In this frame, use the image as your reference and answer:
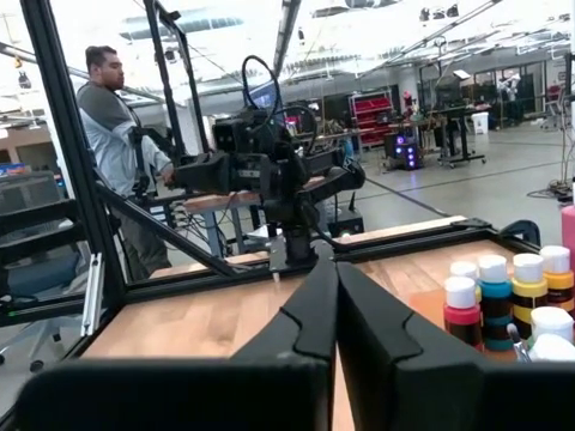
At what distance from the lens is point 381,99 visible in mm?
5094

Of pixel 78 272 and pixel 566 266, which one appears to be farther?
pixel 78 272

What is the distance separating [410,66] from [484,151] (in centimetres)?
153.9

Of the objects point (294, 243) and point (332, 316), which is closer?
point (332, 316)

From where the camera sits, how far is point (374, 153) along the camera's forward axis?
5.451m

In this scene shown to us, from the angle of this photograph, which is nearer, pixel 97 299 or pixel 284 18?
pixel 97 299

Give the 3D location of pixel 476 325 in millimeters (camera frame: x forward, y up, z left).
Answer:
(362, -104, -179)

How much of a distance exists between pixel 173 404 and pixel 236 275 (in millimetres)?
726

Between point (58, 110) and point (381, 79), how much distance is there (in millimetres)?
4991

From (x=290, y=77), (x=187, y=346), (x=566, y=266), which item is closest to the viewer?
(x=566, y=266)

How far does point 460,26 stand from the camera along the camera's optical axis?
191.61 inches

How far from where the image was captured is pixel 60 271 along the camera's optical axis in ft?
7.906

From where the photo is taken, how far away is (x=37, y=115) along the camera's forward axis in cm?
471.3

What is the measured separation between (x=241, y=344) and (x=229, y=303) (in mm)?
144

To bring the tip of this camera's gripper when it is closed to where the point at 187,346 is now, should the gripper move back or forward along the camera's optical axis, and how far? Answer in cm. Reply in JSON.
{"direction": "forward", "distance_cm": 44.2}

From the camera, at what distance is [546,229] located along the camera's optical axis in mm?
2766

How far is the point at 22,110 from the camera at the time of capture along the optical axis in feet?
15.316

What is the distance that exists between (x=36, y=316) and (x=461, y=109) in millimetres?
5257

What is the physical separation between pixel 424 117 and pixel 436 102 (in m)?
0.252

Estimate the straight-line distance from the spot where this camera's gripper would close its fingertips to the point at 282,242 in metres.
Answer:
0.722

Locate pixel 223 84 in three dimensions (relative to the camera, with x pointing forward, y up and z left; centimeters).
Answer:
(475.6, 159.9, 77.7)

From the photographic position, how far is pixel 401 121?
5169 mm

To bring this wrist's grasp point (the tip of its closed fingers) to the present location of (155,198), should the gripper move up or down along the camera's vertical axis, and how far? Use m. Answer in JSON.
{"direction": "up", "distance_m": 0.110}

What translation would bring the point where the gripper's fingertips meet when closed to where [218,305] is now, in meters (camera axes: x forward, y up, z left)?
(0.561, -0.136, 0.131)

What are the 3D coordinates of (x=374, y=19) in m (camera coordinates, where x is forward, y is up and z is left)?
(4.792, 2.450, -1.089)

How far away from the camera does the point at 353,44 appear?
4865 millimetres

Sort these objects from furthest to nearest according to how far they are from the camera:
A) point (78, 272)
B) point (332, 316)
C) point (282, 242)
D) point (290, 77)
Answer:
1. point (290, 77)
2. point (78, 272)
3. point (282, 242)
4. point (332, 316)
